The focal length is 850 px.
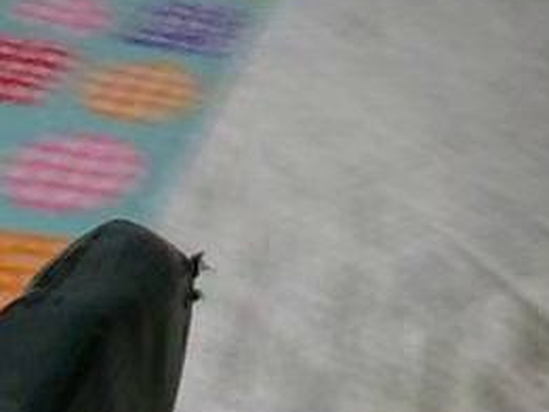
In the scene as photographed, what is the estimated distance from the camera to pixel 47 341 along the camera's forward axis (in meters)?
0.073

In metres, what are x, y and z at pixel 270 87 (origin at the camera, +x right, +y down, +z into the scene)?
(-0.002, -0.132, 0.989)

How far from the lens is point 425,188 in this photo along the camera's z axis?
32.83 inches

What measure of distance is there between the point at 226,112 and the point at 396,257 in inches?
11.23

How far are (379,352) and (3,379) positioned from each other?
60.4 centimetres

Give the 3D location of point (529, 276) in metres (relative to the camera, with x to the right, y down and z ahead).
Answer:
(0.221, 0.062, 0.730)

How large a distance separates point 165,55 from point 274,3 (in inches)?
8.05

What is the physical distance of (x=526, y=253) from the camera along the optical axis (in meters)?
0.757

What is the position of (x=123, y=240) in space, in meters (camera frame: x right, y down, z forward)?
(-0.015, 0.004, 0.093)

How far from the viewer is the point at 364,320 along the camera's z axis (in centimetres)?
68.4

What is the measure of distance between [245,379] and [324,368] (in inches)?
2.32

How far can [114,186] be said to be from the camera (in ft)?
2.733

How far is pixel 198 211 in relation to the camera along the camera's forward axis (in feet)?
2.630

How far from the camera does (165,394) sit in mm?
96

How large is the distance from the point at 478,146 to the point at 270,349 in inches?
14.40

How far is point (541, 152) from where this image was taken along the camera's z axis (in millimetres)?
893

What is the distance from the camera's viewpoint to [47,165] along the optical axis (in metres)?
0.860

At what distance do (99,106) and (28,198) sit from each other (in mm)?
166

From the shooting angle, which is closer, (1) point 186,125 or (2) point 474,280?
(2) point 474,280
